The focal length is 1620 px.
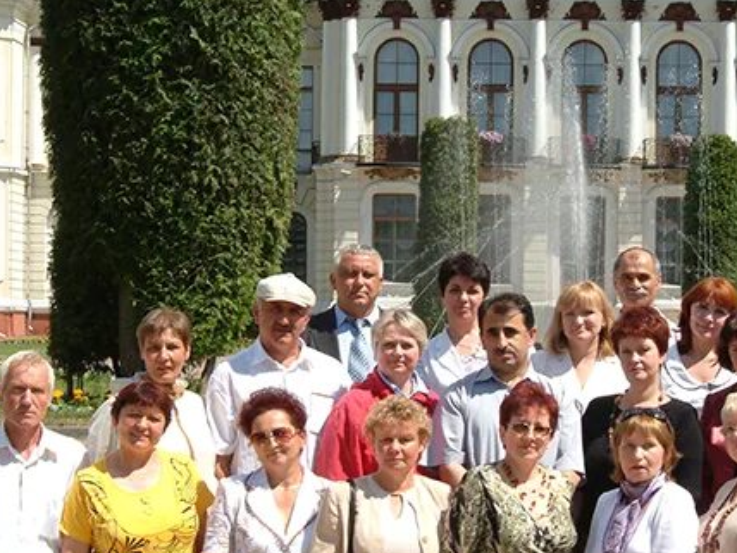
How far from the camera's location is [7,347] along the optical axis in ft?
86.6

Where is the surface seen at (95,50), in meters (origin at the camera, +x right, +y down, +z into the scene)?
(-2.05, -1.70, 12.83)

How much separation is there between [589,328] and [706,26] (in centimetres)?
3521

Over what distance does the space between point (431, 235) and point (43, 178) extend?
11.7m

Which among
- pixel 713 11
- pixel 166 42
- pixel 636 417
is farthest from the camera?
pixel 713 11

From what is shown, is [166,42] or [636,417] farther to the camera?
[166,42]

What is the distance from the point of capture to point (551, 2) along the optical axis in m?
39.3

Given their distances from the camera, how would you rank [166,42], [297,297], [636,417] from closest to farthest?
[636,417] < [297,297] < [166,42]

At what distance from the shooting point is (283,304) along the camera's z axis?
5.37 m

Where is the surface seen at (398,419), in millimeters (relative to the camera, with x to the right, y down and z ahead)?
(84, 399, 4528)

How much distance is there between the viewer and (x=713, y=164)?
113 feet

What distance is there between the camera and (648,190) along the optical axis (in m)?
38.5

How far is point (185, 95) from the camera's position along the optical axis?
1285 centimetres

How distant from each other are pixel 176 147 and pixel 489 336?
8.16m

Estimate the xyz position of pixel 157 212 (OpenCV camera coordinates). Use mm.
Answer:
(-1626, -486, 12974)

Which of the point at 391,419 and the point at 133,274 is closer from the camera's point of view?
the point at 391,419

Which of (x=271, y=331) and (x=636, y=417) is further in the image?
(x=271, y=331)

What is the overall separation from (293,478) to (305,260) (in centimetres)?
3595

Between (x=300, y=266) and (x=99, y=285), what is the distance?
89.7 ft

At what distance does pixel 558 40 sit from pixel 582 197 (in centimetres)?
427

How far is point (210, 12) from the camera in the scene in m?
12.8

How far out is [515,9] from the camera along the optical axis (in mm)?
39575

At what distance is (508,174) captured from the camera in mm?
38084
